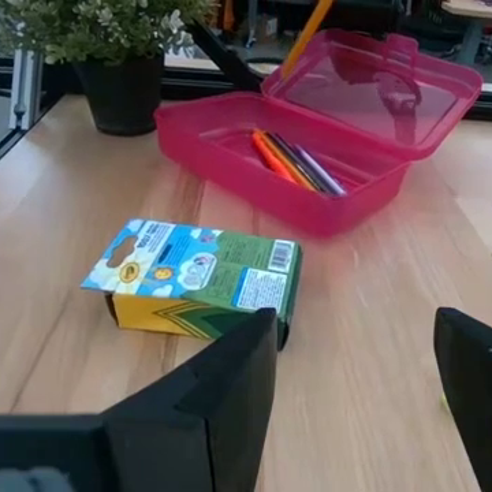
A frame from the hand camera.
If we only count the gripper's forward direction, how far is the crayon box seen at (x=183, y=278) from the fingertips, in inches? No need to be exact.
5 in.
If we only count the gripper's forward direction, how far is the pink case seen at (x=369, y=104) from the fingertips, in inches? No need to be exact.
15 in.
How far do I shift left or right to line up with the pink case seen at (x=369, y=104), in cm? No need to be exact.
Right by 5 cm.
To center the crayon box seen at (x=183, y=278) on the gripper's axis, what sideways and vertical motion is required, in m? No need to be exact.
Left by 0.08 m and down by 0.05 m.
